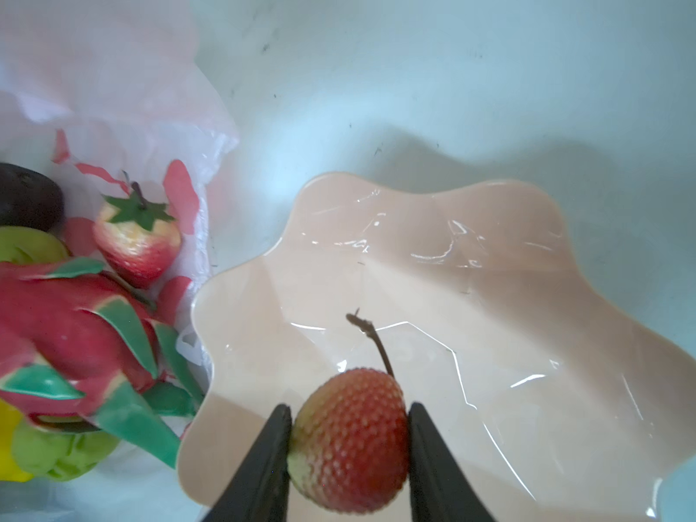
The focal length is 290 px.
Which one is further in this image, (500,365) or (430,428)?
(500,365)

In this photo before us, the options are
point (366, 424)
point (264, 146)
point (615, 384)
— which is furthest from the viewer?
point (264, 146)

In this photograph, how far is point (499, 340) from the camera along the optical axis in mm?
171

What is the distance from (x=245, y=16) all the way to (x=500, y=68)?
0.666 ft

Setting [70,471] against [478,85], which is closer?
[478,85]

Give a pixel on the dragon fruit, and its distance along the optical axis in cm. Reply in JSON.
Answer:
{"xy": [44, 325], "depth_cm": 18.6}

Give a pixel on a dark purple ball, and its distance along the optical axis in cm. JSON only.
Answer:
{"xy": [14, 196], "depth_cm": 25.5}

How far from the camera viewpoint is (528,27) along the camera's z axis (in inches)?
7.27

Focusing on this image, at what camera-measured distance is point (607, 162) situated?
0.17 metres

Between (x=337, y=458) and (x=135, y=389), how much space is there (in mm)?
203

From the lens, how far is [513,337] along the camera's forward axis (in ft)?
0.54

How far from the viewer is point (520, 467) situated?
171 millimetres

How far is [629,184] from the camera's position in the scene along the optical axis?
0.17 metres

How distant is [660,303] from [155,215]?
1.094 feet

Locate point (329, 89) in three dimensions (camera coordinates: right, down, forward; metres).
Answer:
(-0.014, -0.121, 0.217)

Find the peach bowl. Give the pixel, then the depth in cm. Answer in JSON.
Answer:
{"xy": [510, 294], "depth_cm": 15.5}

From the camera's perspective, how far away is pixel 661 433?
12.5 cm

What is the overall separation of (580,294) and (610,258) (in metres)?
0.07

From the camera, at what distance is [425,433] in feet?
0.26

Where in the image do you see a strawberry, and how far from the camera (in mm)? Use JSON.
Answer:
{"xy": [135, 244], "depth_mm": 214}

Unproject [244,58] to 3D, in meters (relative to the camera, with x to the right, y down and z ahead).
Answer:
(-0.085, -0.156, 0.236)
